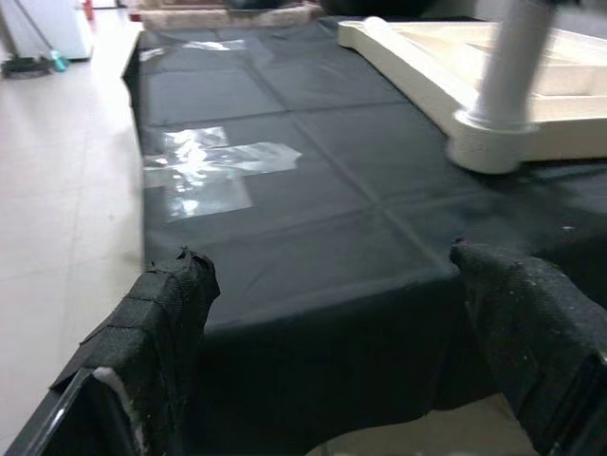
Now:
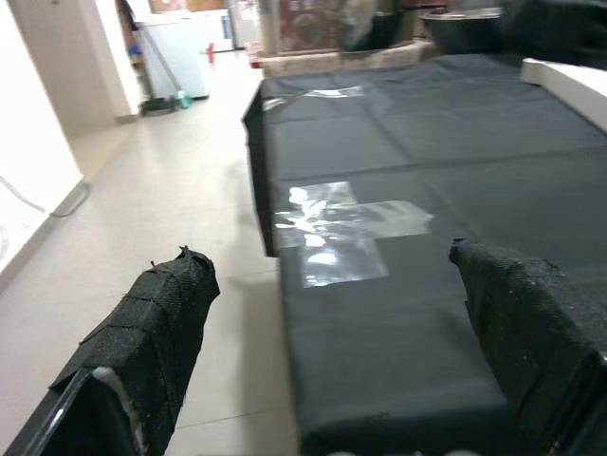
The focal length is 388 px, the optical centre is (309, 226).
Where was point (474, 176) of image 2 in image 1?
[343, 119]
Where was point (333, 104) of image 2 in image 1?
[214, 57]
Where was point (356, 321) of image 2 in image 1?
[216, 246]
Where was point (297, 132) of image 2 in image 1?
[174, 82]
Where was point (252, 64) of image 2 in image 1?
[131, 16]
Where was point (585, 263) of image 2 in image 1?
[425, 185]
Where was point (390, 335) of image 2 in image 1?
[248, 254]
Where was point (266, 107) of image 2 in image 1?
[142, 58]
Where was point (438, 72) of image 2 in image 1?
[322, 31]
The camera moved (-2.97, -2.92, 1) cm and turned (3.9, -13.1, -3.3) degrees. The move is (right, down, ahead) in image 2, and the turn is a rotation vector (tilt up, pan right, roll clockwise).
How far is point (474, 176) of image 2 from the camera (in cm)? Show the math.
Same point in image 1: (343, 119)
Lens distortion: small
With the camera's turn undone = (343, 119) rotated by (-3.9, 13.1, 3.3) degrees = (440, 147)
Disparity in x = 440 − 474 = -34 px
Pixels from centre = 440 − 309 = 131 px
Depth = (focal length × move right − pixels from centre × move ahead) ÷ disparity = (388 × (-2.97) − 131 × 1) ÷ (-34) = (-1152.36 − 131) ÷ (-34) = -1283.36 ÷ (-34) = 37.7 cm
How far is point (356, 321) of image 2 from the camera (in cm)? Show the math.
Same point in image 1: (216, 246)
Lens distortion: small
With the camera's turn undone = (216, 246) rotated by (-3.9, 13.1, 3.3) degrees = (304, 269)
Disparity in x = 304 − 356 = -52 px
Pixels from centre = 304 − 309 = -5 px
Depth = (focal length × move right − pixels from centre × move ahead) ÷ disparity = (388 × (-2.97) − (-5) × 1) ÷ (-52) = (-1152.36 − (-5)) ÷ (-52) = -1147.36 ÷ (-52) = 22.1 cm
